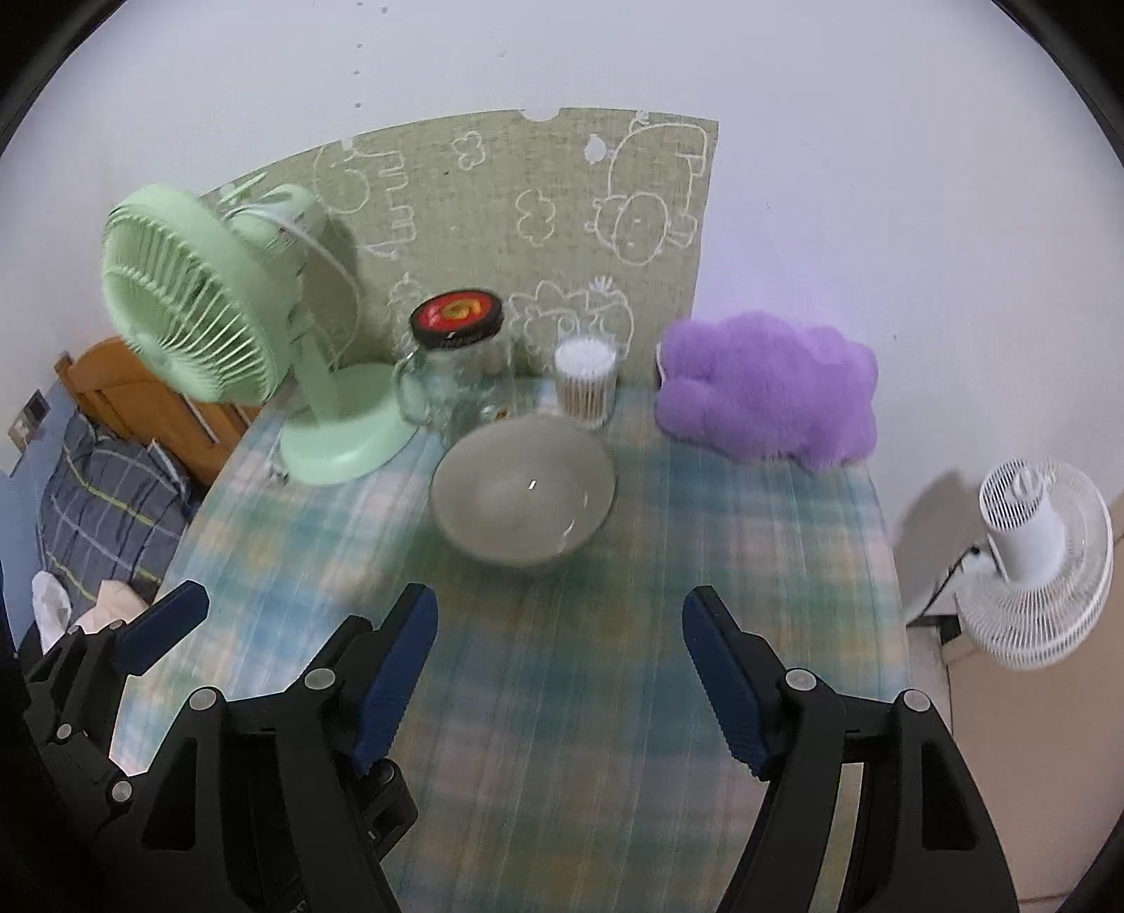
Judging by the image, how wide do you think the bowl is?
12.4 centimeters
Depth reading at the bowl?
32.8 centimeters
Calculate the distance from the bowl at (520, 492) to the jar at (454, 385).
9.5 centimeters
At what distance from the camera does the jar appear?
31.1 centimeters
